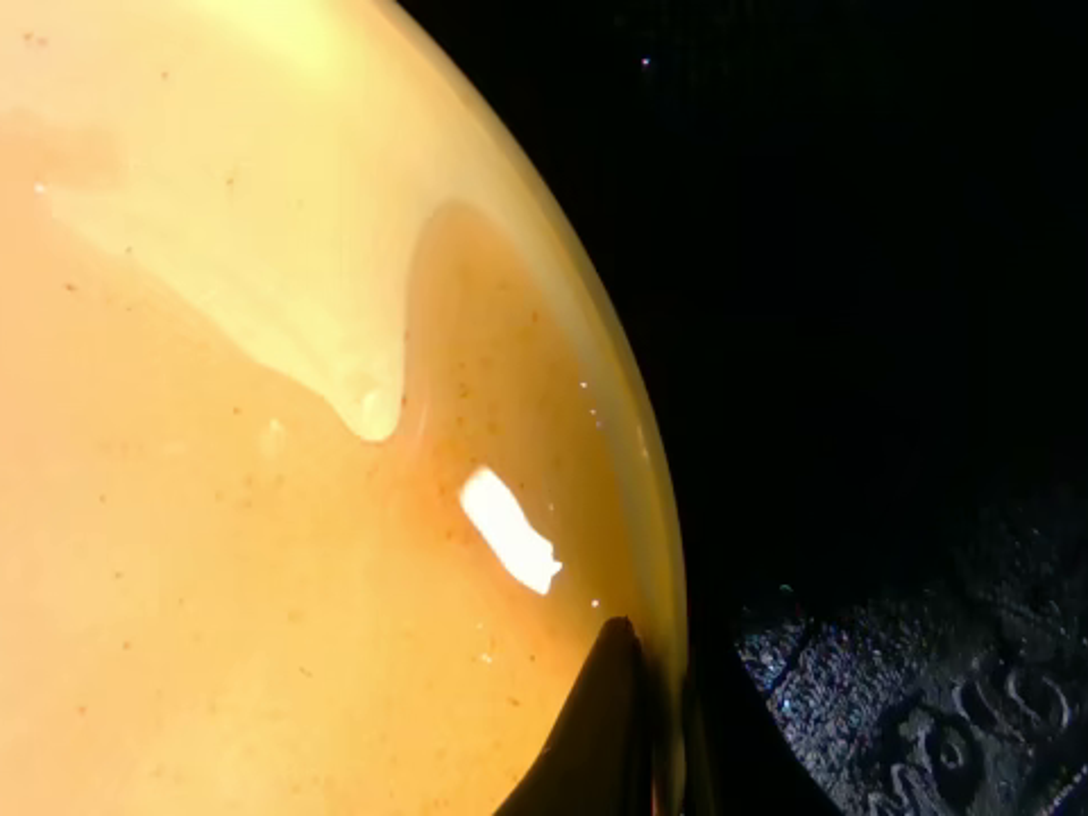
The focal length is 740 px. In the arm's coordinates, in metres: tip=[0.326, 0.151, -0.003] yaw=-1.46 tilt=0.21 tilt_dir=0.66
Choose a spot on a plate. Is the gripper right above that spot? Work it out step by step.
Plate: at (200, 456)
Going straight down, the gripper lands at: (646, 652)
Gap right in the picture ≈ -0.061 m
Gap up in the picture ≈ 0.025 m
Picture right, in the arm's axes = (cos(yaw), sin(yaw)) = (cos(-1.46), sin(-1.46)) = (0.111, -0.994)
Picture up, in the arm's axes = (-sin(yaw), cos(yaw)) = (0.994, 0.111)
Move = gap right × picture right + gap up × picture up = -0.061 × (0.111, -0.994) + 0.025 × (0.994, 0.111) = (0.018, 0.063) m
Goal = tip + move = (0.326, 0.151) + (0.018, 0.063) = (0.344, 0.214) m
Distance to move = √(0.018² + 0.063²) = 0.066 m
Lined up (within 0.02 m)? 0.066 ≥ 0.02, so no
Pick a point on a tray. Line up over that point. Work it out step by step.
Tray: at (1014, 341)
Going straight down, the gripper lands at: (646, 652)
Gap right in the picture ≈ 0.043 m
Gap up in the picture ≈ 0.044 m
Picture right, in the arm's axes = (cos(yaw), sin(yaw)) = (cos(-1.46), sin(-1.46)) = (0.111, -0.994)
Picture up, in the arm's axes = (-sin(yaw), cos(yaw)) = (0.994, 0.111)
Move = gap right × picture right + gap up × picture up = 0.043 × (0.111, -0.994) + 0.044 × (0.994, 0.111) = (0.049, -0.038) m
Goal = tip + move = (0.326, 0.151) + (0.049, -0.038) = (0.375, 0.113) m
Distance to move = √(0.049² + (-0.038)²) = 0.062 m
Lined up before moving (within 0.02 m)? 0.062 ≥ 0.02, so no
